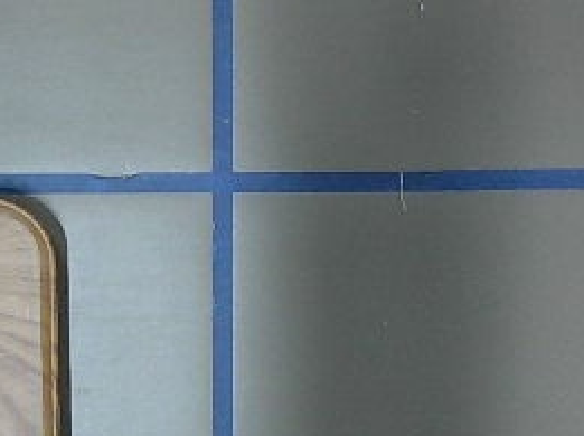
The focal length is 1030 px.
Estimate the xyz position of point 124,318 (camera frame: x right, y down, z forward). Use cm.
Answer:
(-8.4, 5.0, 51.7)

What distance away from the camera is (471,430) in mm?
535

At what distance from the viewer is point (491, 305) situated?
1.721 ft

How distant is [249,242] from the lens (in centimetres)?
51.4

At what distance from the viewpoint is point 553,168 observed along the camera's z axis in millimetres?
515

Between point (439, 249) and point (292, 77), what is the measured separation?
0.367 feet

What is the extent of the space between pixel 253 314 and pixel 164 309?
4.5 cm

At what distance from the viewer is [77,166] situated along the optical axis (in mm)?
503

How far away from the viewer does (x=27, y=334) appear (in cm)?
51.4

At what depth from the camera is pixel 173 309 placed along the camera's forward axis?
51.7 centimetres

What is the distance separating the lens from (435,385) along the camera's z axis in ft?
1.739

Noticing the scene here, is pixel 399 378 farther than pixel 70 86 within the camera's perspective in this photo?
Yes

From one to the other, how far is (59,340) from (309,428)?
0.438 feet

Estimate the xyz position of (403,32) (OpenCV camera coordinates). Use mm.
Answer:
(54, -90, 500)

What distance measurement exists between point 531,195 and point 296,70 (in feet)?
0.426

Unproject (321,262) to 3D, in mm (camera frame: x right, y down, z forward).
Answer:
(14, 22, 517)

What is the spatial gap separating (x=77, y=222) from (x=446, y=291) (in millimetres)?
186

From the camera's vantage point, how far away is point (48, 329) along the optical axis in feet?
1.687

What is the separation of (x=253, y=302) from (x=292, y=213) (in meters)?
0.049

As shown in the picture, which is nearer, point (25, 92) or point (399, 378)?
point (25, 92)
